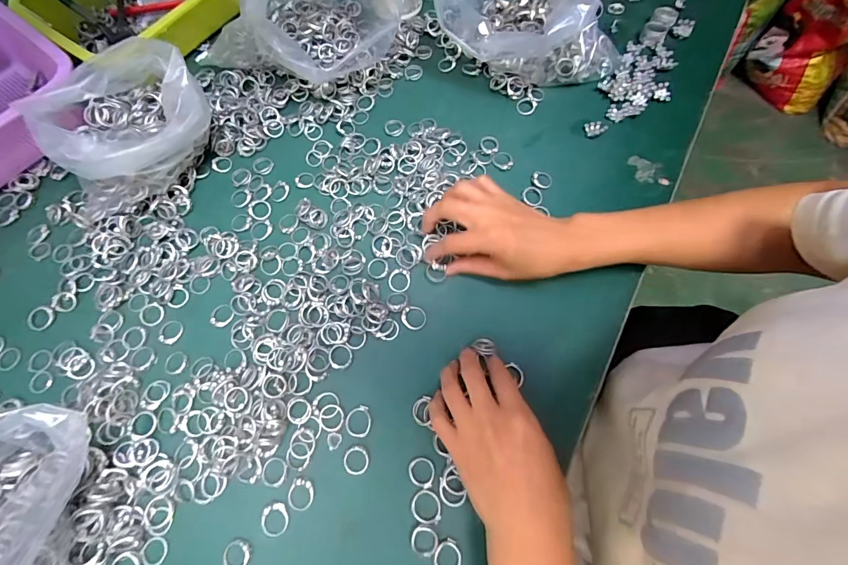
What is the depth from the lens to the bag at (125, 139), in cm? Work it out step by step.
Edges: (41, 153), (186, 64)
Actual size across the view ≈ 17.0 cm
Size in pixels = √((186 − 41)² + (153 − 64)²) = 170 px
Focal length ≈ 410 px
Depth = focal length × actual size / size in pixels = 410 × 17.0 / 170 = 41.0 cm
